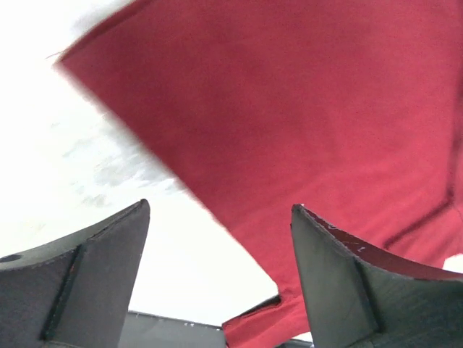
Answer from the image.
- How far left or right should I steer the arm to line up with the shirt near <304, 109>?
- 2 inches right
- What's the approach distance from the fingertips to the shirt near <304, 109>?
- 3 inches
